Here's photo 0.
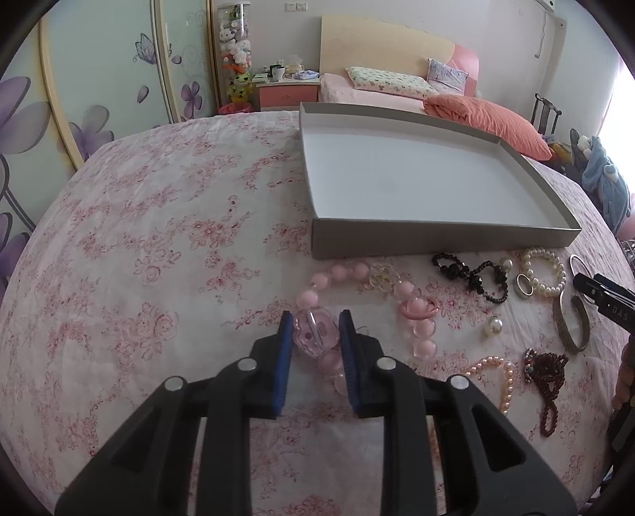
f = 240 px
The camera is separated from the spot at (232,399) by 6.0 cm.
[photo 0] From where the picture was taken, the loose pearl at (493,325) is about 12.1 cm away.
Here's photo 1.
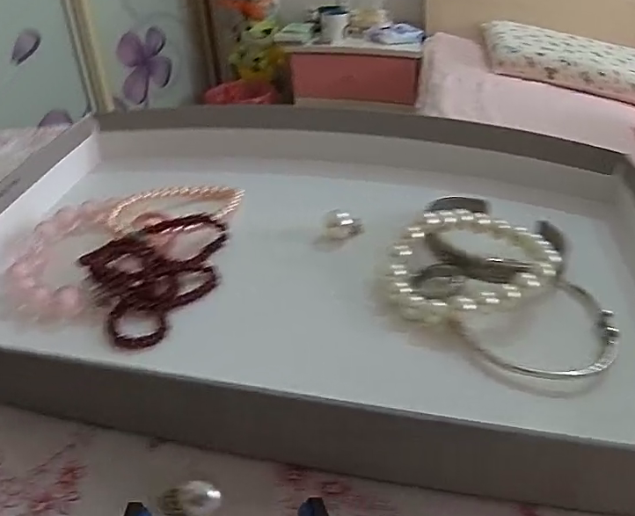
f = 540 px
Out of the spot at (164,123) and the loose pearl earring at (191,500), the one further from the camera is the spot at (164,123).
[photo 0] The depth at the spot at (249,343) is 12.1 cm.
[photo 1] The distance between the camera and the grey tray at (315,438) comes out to 13.6 cm.
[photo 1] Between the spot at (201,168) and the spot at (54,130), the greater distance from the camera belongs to the spot at (54,130).
